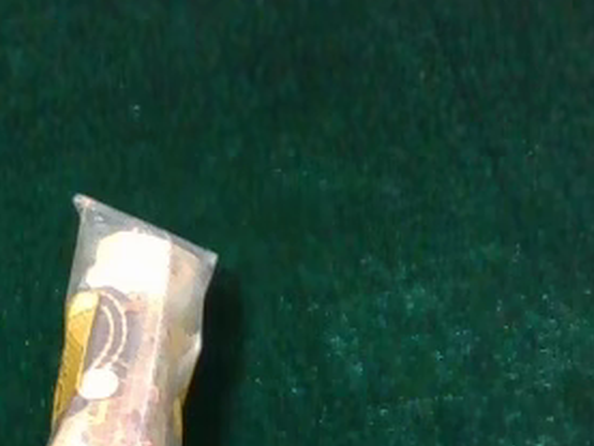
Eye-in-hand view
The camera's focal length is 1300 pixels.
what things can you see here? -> a shiny plastic packet, a dark green surface
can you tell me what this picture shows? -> a shiny plastic packet with yellow, brown and white on it lies at the lower left of a dark green, fabric-like surface.
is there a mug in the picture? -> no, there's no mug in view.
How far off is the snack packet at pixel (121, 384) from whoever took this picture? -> Maybe 408 mm.
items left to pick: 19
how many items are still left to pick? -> 19 items
